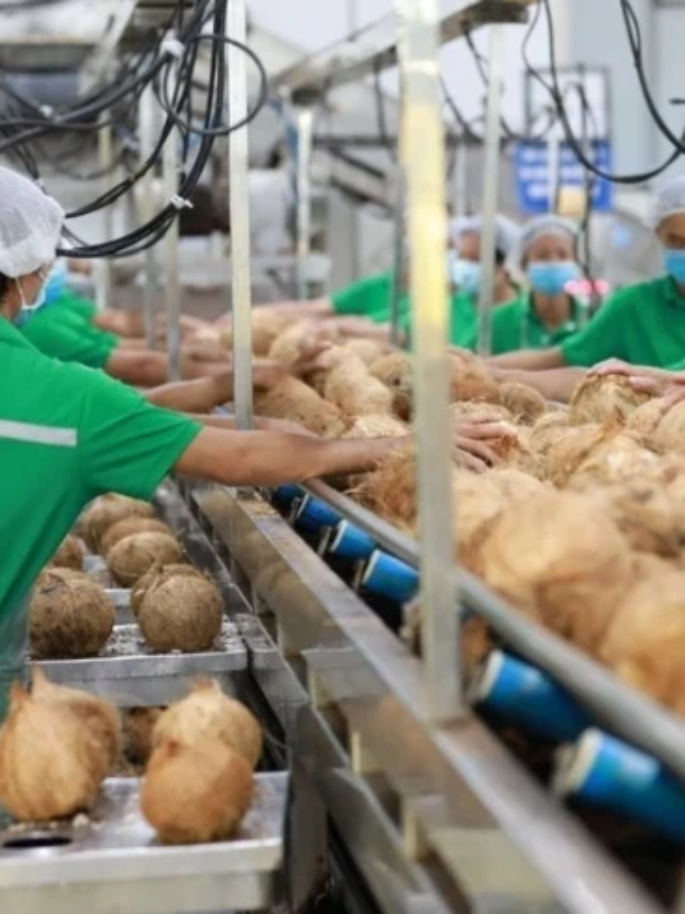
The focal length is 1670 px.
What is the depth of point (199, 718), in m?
2.369
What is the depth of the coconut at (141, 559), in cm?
391.2
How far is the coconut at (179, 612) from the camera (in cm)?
318.8
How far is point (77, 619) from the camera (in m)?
3.184
